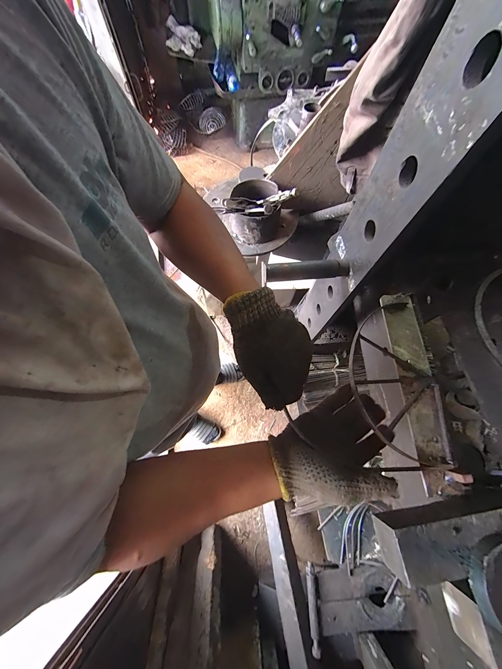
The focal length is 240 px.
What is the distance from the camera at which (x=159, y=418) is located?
307mm

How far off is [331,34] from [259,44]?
1.296ft

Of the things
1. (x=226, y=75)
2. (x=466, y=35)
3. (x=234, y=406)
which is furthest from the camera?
(x=226, y=75)

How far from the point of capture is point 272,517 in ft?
3.203

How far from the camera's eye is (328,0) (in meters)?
1.222

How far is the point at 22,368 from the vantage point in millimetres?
138

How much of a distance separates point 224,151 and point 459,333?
2028 millimetres

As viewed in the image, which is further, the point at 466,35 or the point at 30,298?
the point at 466,35

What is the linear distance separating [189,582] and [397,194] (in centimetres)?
126.7

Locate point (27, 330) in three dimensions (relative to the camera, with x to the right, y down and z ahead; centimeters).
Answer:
(-12.7, -0.2, 13.7)

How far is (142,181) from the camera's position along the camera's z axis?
249mm

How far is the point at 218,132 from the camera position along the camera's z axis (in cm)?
188.1

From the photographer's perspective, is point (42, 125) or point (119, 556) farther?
point (119, 556)

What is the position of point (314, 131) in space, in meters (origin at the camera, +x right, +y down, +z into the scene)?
(0.133, -0.425, 0.505)

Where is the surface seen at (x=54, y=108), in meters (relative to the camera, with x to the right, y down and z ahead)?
(-0.123, -0.142, 0.151)

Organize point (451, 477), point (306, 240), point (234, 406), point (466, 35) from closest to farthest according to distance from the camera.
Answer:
point (466, 35), point (451, 477), point (306, 240), point (234, 406)

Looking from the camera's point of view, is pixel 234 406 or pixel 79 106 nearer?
pixel 79 106

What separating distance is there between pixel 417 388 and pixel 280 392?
20.2 centimetres

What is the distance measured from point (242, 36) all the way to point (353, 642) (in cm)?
260.8

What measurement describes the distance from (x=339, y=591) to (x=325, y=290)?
86.3cm

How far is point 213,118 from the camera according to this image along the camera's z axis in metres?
1.837

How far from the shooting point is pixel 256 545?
1047 mm

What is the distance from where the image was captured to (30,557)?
14.8cm
